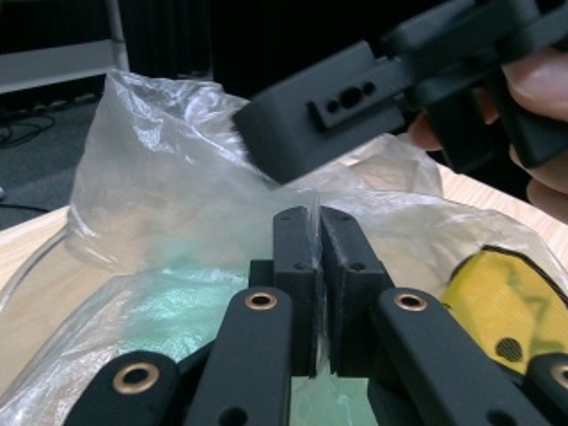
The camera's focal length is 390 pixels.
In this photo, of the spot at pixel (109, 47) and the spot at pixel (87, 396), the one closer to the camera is the spot at pixel (87, 396).
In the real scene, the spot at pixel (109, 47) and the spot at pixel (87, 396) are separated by 2.08 m, point to point.
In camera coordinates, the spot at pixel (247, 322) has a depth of 0.06 m.
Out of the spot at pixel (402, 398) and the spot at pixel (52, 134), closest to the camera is the spot at pixel (402, 398).
